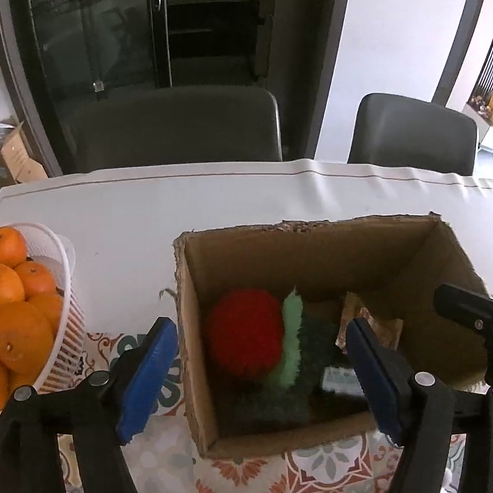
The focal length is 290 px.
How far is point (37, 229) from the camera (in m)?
0.293
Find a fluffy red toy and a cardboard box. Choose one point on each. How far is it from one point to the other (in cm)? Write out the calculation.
Fluffy red toy: at (245, 323), depth ≈ 22.5 cm
Cardboard box: at (393, 261), depth ≈ 28.2 cm
Difference in the image plane ≈ 15.9 cm
Depth difference = 28.2 - 22.5 = 5.7 cm
Total distance = sqrt(difference in the image plane^2 + depth difference^2) = sqrt(15.9^2 + 5.7^2) = 16.9 cm
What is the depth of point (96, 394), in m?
0.068
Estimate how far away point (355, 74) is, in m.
1.111
